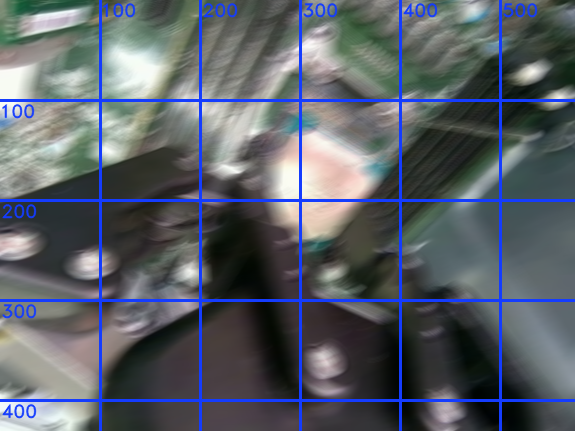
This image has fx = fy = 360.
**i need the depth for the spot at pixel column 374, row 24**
Approx. 0.164 meters.

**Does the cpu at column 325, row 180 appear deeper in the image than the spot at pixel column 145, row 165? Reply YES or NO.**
YES.

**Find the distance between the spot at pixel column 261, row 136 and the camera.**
Approx. 0.147 meters.

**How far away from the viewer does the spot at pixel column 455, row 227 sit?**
Approx. 0.207 meters.

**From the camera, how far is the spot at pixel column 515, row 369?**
Approx. 0.094 meters.

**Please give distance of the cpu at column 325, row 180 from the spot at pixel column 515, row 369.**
Approx. 0.090 meters.

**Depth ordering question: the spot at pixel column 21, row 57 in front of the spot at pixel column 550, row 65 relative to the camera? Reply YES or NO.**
YES.

